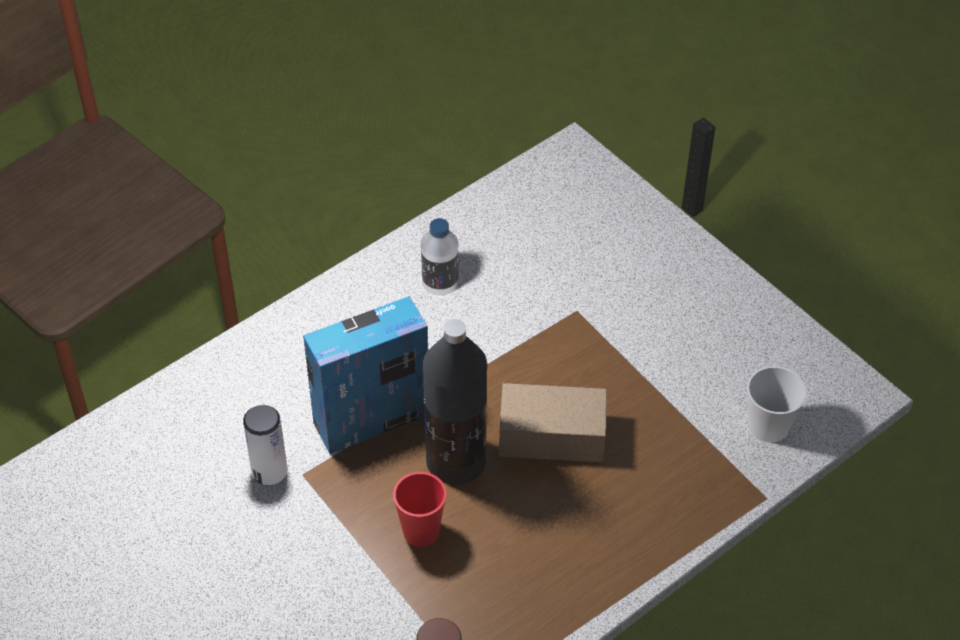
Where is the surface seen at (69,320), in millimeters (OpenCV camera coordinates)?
(-754, 1, 3225)

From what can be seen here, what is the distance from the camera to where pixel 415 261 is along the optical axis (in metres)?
2.82

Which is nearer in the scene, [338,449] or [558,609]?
[558,609]

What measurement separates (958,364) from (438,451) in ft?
5.45

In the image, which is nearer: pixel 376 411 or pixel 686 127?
pixel 376 411

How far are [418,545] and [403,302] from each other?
1.129ft

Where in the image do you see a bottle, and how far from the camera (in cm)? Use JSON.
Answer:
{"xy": [455, 406], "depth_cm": 239.9}

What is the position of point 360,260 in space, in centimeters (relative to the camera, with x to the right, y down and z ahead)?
(-19.2, -9.6, 281.9)

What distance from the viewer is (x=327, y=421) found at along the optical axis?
251.9 cm

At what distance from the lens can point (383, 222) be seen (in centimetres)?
400.0

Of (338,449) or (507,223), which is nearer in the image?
(338,449)

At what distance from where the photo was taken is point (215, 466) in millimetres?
2568

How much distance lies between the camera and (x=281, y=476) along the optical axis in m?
2.54

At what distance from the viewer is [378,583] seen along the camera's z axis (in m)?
2.45

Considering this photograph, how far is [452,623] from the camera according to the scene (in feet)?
7.39

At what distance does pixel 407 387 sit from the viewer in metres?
2.55

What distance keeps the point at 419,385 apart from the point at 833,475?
131.4 centimetres

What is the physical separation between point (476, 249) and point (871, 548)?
1.15 meters
